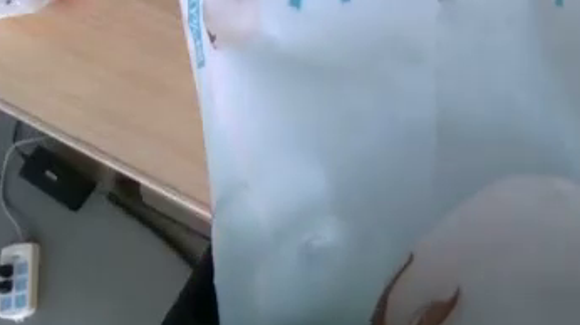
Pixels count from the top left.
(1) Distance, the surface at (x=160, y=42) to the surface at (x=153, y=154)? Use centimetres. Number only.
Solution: 6.9
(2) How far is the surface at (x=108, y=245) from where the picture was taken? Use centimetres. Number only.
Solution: 132.4
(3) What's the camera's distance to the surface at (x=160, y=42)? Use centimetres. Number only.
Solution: 33.6
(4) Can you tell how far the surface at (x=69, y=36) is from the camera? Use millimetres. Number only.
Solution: 351
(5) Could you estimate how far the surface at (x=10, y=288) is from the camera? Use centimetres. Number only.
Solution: 134.6
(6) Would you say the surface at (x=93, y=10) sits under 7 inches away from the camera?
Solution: Nope
